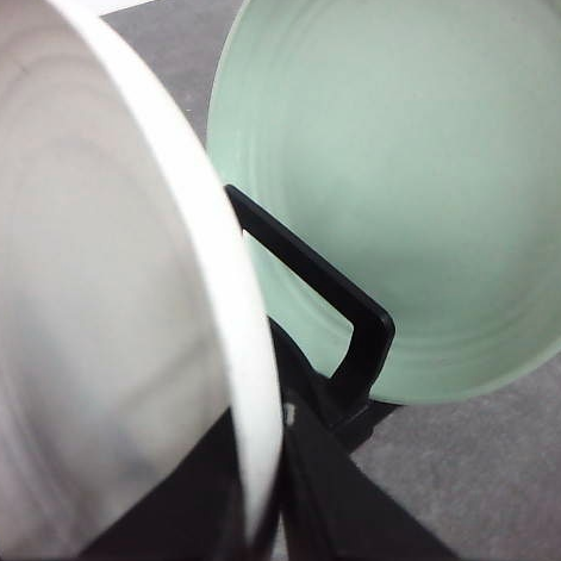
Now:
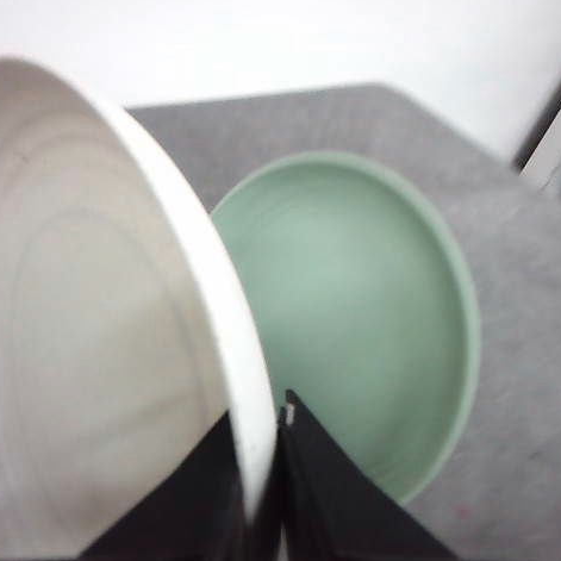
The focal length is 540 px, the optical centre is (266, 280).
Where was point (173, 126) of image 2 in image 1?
[180, 15]
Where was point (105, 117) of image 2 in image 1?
moved
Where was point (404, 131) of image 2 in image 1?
out of view
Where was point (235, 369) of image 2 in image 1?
moved
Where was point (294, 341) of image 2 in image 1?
[368, 181]
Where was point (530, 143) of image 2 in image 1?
out of view
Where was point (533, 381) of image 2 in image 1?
out of view
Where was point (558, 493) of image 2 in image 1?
out of view
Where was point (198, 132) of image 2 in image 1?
[209, 15]
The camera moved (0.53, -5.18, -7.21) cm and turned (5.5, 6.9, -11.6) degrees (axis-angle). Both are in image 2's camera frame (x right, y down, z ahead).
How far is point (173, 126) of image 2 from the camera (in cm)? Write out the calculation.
Match in image 1: (180, 15)
Lens distortion: small
With the camera's turn undone = (180, 15) rotated by (-5.5, -6.9, 11.6) degrees = (167, 54)
Disparity in y = 54 - 126 = -72 px
Pixels from centre = 54 - 280 = -226 px
Depth = (focal length * move down - pixels from centre * move ahead) / disparity = (540 * (-5.18) - (-226) * (-7.21)) / (-72) = (-2797.2 - 1629.46) / (-72) = -4426.66 / (-72) = 61.5 cm
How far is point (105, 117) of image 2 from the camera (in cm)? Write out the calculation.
Match in image 1: it moved, so can't triangulate
Depth ~ 10.0 cm
